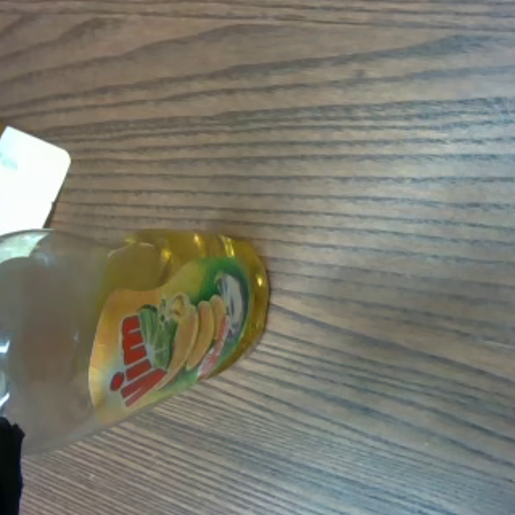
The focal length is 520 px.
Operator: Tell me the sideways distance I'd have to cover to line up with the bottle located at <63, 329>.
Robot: Best guess: 2.2 in left.
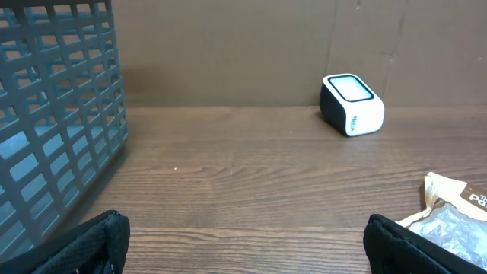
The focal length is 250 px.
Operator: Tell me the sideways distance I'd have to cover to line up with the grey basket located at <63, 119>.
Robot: Best guess: 7.5 in left.
